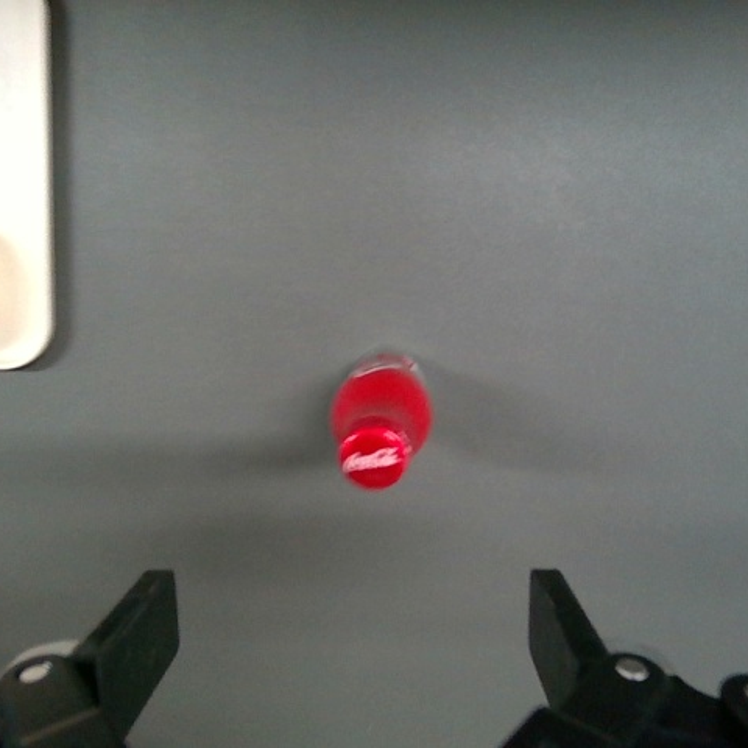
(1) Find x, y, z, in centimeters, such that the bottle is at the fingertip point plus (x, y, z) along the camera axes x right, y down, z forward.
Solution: (0.9, -3.7, 13.4)
